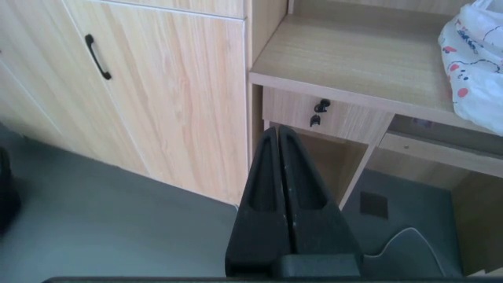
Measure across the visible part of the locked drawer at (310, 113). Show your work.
Physical size ~ 25.2 cm
Edge pixels: (264, 103), (385, 129)
Size in the image = sqrt((385 - 264)**2 + (129 - 103)**2) = 124 px
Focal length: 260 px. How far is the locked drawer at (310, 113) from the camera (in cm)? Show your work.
Depth = focal length * physical size / size in the image = 260 * 25.2 / 124 = 52.8 cm
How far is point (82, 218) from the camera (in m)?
0.941
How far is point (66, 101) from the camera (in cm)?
79.1
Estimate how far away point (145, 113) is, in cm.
70.8
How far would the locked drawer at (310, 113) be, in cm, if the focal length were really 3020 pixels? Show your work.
Depth = focal length * physical size / size in the image = 3020 * 25.2 / 124 = 613.7 cm
